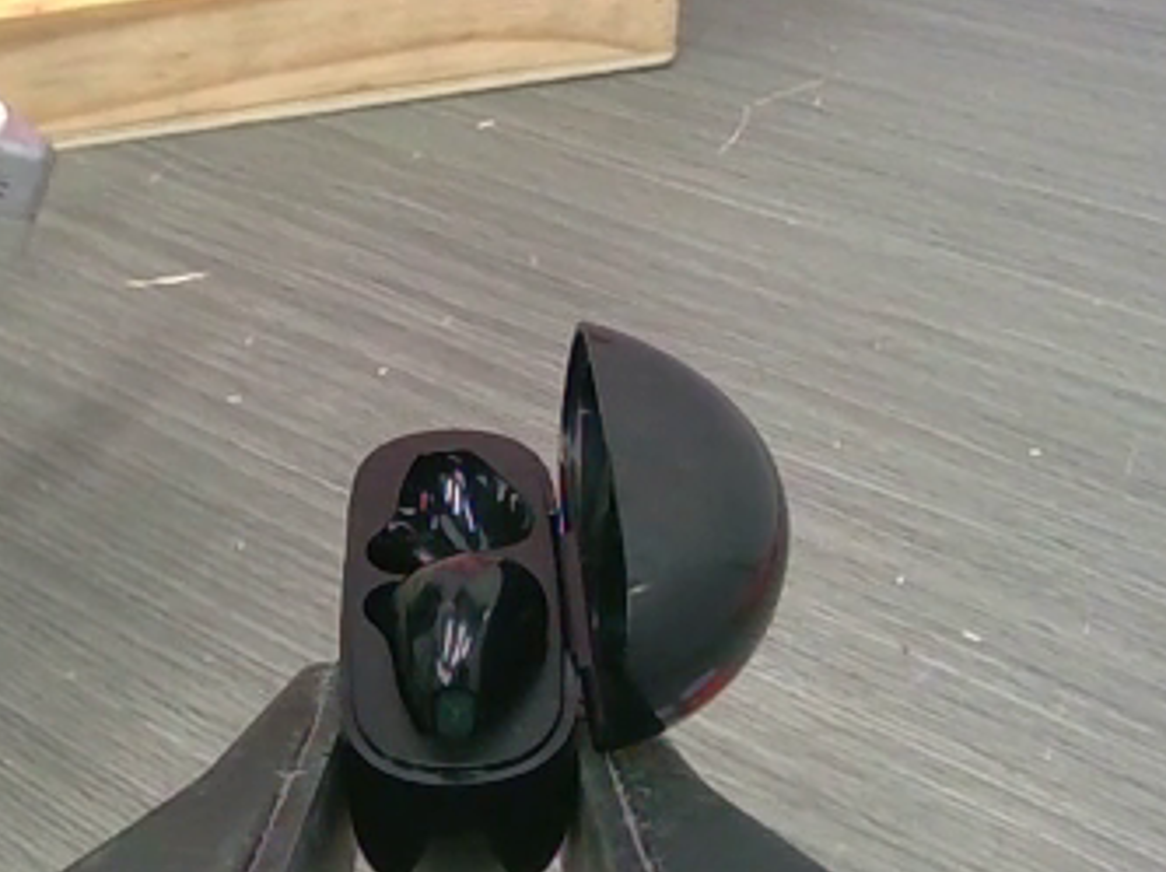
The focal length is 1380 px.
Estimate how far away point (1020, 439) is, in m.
0.35
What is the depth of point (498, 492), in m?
0.14
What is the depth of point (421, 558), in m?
0.13
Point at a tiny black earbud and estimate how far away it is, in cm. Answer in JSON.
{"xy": [470, 618], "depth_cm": 11.5}
